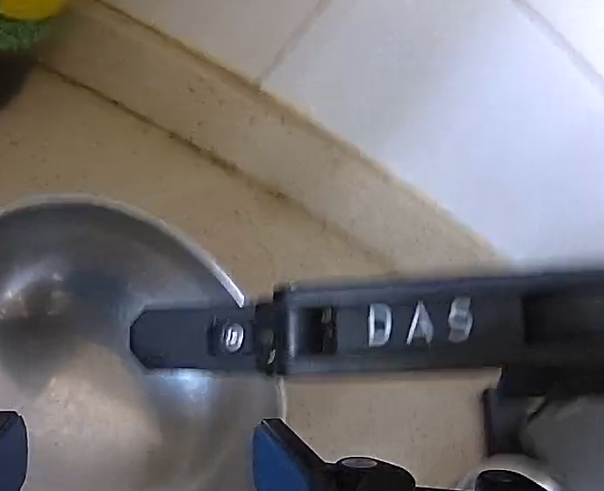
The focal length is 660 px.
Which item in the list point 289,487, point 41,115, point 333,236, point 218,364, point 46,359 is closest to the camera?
point 289,487

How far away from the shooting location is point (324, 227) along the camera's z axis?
15.18 inches

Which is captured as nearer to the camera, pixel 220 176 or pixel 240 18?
pixel 240 18

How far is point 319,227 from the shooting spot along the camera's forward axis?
382 millimetres

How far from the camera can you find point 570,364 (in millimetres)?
115

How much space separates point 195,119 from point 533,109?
0.187 m

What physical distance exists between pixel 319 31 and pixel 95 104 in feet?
0.396

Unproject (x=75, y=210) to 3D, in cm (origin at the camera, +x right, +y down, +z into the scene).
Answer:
(-7.0, -1.1, 19.6)

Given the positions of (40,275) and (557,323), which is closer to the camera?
(557,323)

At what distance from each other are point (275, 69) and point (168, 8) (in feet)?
0.208

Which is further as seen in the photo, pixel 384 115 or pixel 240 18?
pixel 384 115

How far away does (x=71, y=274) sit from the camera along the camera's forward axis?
19.7 centimetres

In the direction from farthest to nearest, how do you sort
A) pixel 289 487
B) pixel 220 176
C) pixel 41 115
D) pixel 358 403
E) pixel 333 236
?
pixel 333 236, pixel 220 176, pixel 358 403, pixel 41 115, pixel 289 487

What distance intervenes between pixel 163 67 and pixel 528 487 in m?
0.275

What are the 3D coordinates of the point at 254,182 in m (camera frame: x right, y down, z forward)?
(-0.026, -0.035, 0.367)

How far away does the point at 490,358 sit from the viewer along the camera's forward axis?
0.121m

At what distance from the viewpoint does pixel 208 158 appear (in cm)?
35.4

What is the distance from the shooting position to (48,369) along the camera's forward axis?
187mm

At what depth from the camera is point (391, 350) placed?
0.420 ft

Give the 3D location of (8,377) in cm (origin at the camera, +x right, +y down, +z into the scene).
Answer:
(-8.5, 3.9, 17.7)

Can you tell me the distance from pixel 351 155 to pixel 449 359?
25.3 centimetres

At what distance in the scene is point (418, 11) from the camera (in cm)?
31.2

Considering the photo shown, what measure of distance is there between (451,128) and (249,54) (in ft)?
0.388
